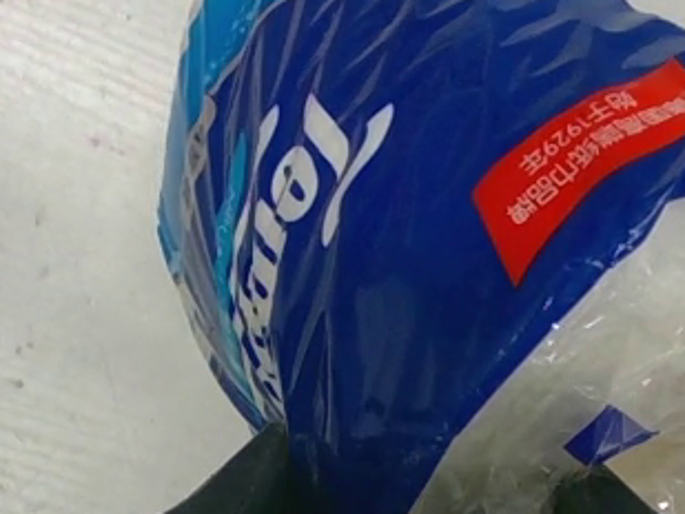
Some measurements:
### Does point (x=663, y=149) fall at a range of less than 2 inches from the camera? (yes/no)
No

### Roughly how far is point (x=27, y=479) from point (x=542, y=103) in the actual scene? In inches, please.
10 inches

### What's the distance from my viewpoint to point (x=542, y=103)? In inches, please.
4 inches

### Compute the depth of point (x=251, y=302) in camera coordinates. In inches, please.
5 inches

### Please compute the straight-line distance between point (x=1, y=224) and point (x=475, y=470). In inches, please.
10 inches

### Can you tell me whether point (x=1, y=224) or point (x=475, y=470) is closer to the camera?
Point (x=475, y=470)

### Compute the depth of point (x=27, y=479) in camera coordinates. In inches, please.
13 inches

### Between point (x=74, y=437) and point (x=663, y=149), how far is it? In inches, please.
10 inches

